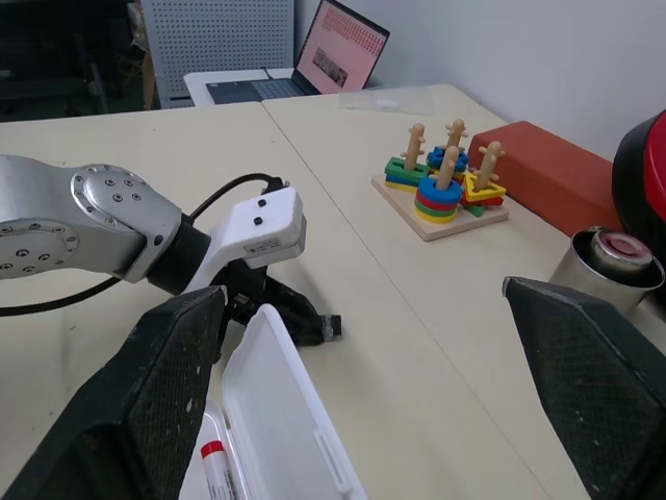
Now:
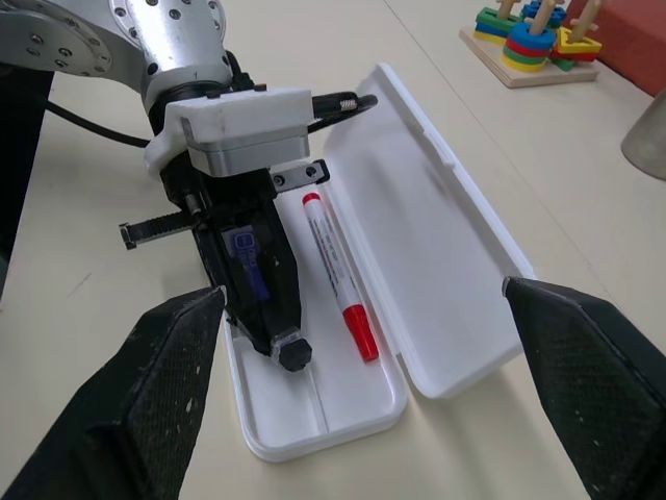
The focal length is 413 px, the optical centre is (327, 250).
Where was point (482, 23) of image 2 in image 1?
[391, 174]
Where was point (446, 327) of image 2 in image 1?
out of view
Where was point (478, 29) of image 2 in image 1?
[388, 180]
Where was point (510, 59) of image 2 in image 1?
[423, 213]
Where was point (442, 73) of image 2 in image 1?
[357, 232]
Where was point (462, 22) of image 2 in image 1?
[372, 169]
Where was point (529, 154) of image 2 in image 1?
[453, 326]
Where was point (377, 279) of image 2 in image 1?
out of view
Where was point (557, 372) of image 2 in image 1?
on the gripper
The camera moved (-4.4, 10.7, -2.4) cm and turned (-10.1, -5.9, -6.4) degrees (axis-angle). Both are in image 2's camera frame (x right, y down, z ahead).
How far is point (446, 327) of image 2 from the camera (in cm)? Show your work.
In image 1: out of view, so can't triangulate
Depth by eye ≈ 20.3 cm
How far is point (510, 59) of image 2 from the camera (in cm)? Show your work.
In image 1: (423, 213)
Lens distortion: small
With the camera's turn undone = (423, 213) rotated by (10.1, 5.9, 6.4) degrees = (481, 150)
Disparity in y = 150 - 59 = 91 px
Pixels from centre = 150 - 250 = -100 px
Depth = (focal length × move down - pixels from centre × move ahead) / disparity = (413 × 10.7 - (-100) × (-2.4)) / 91 = (4419.1 - 240) / 91 = 4179.1 / 91 = 45.9 cm
